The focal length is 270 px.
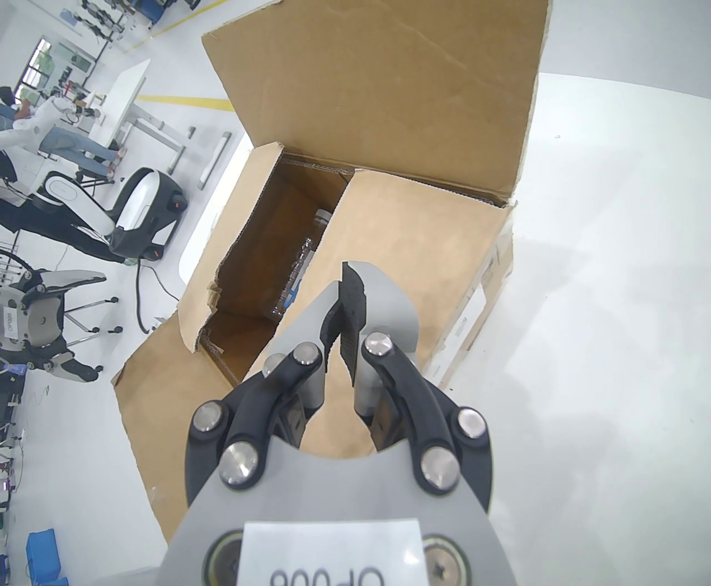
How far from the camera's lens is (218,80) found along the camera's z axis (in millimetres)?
2348

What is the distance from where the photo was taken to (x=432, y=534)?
49 mm

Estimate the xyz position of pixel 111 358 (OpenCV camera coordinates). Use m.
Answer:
(-1.940, 0.616, 2.173)

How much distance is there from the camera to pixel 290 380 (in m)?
0.079

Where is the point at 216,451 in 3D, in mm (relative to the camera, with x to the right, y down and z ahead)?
(-31, 41, 65)

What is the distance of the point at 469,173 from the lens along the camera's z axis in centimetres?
16.2

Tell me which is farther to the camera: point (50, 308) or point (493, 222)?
point (50, 308)

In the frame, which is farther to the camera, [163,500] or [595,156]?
[595,156]

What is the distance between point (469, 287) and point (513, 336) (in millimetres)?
164

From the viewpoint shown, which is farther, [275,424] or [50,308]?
[50,308]

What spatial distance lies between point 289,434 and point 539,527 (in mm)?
311

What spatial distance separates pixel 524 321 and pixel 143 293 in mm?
2590

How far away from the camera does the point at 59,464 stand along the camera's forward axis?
2.326m

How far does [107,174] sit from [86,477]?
351.5cm

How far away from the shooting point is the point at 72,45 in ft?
14.114

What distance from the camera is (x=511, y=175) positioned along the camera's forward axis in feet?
0.474

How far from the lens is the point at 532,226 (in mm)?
285

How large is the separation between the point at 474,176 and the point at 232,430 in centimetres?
18.0

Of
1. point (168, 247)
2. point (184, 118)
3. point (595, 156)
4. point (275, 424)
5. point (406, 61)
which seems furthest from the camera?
point (184, 118)

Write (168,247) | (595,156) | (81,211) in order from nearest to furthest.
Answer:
(595,156) < (81,211) < (168,247)

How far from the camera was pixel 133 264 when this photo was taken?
7.666 ft

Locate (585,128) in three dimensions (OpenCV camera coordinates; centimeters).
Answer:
(27.6, -17.9, 27.2)

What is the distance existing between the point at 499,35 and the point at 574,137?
0.877 feet
